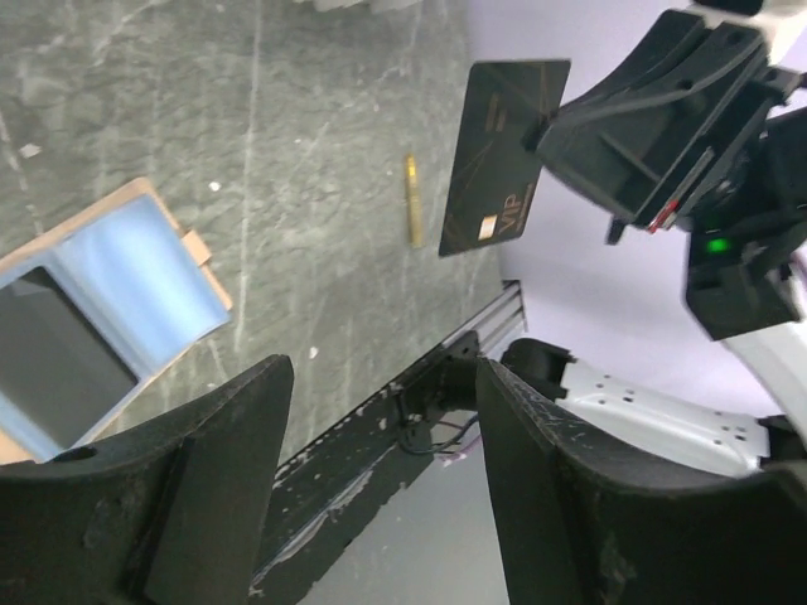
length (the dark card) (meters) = 0.080
